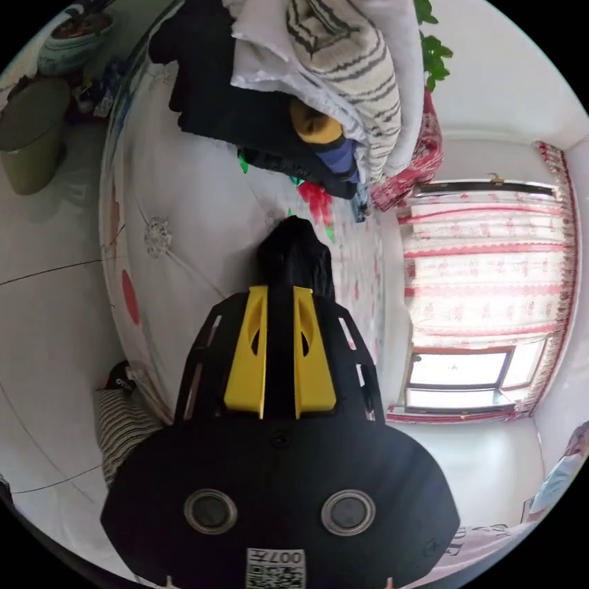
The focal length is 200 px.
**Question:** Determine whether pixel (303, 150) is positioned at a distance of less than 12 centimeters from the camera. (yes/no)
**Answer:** No.

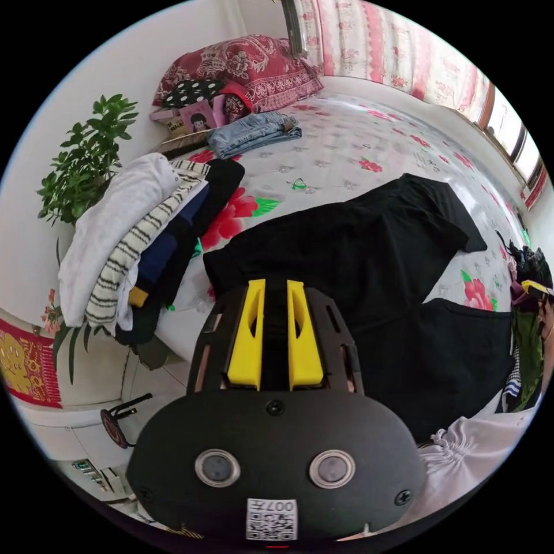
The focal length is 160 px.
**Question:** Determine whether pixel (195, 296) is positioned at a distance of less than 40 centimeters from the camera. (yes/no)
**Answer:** Yes.

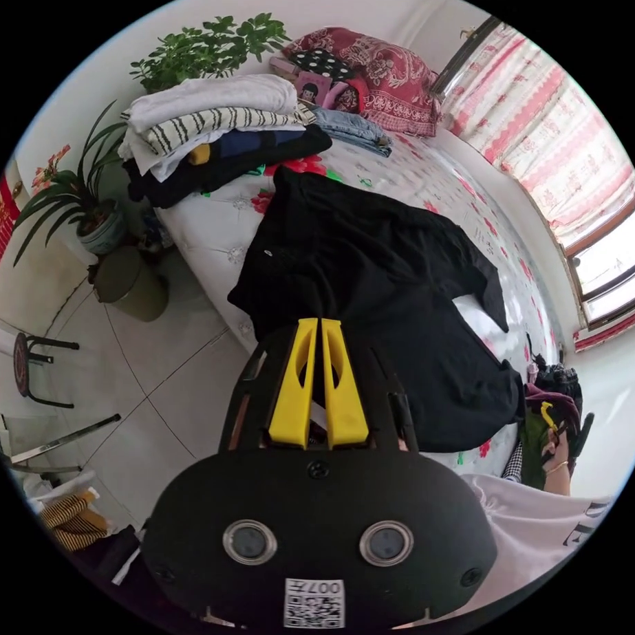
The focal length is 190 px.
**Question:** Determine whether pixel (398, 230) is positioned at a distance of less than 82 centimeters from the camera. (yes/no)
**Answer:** Yes.

